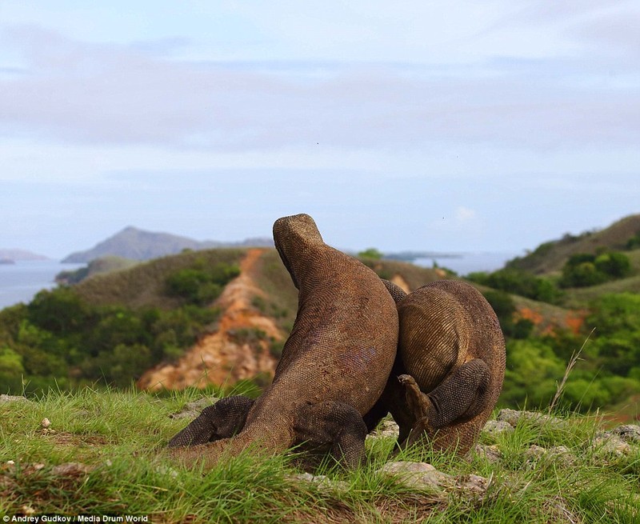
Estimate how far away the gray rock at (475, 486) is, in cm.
550.8
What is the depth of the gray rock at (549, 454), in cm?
692.6
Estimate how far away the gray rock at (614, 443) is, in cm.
804.7
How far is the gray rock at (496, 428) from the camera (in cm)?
872.7
